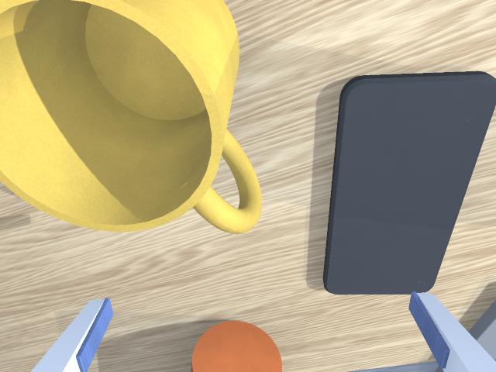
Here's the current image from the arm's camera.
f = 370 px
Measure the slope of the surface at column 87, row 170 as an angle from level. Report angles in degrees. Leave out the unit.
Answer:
90
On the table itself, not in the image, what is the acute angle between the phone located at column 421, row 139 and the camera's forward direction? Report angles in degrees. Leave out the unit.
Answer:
6
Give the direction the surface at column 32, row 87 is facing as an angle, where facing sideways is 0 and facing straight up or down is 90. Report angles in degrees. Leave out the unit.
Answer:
0
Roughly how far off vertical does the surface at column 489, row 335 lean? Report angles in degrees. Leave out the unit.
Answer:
90
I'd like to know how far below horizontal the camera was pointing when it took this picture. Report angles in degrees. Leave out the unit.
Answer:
55
